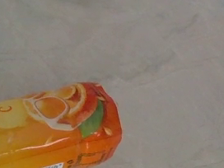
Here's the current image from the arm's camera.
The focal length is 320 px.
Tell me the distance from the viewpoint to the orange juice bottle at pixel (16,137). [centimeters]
20.1 centimeters
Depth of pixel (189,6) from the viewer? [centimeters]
44.5 centimeters
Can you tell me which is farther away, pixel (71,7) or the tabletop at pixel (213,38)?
The tabletop at pixel (213,38)
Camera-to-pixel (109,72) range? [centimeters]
33.0 centimeters
